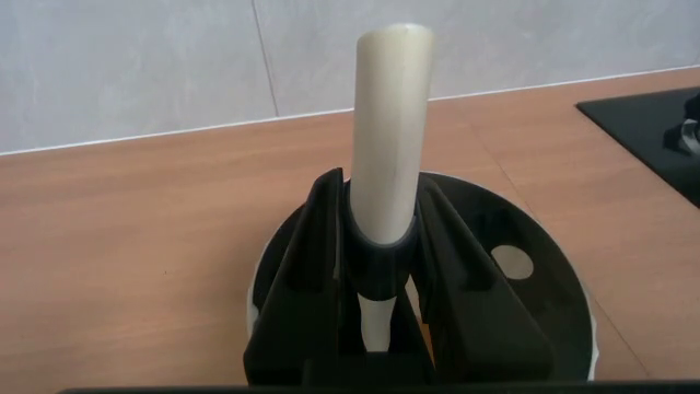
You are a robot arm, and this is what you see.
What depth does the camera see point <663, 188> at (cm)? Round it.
47 centimetres

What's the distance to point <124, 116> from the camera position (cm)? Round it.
57 centimetres

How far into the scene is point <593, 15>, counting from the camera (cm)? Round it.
58 centimetres

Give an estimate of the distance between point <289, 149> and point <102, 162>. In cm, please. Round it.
28 centimetres

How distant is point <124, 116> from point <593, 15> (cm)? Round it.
79 centimetres

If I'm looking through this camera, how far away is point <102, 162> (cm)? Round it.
53 centimetres

